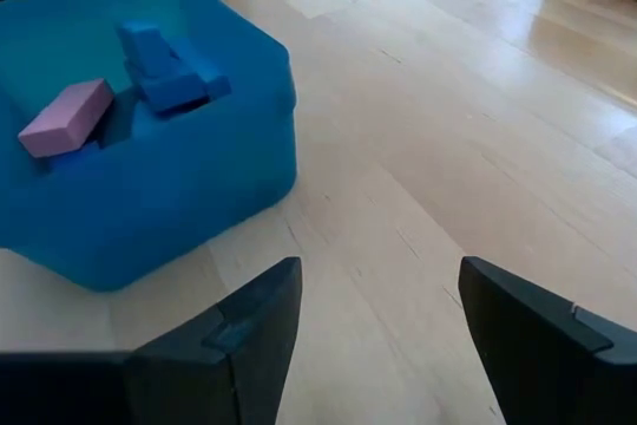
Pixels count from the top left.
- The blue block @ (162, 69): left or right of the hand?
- Left.
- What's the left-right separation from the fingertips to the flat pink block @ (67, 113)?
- Left: 16.3 cm.
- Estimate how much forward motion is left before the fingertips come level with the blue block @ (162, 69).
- 13.3 cm.
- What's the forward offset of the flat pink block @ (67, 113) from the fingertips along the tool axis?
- 11.2 cm.
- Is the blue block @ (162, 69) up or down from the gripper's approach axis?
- Up.
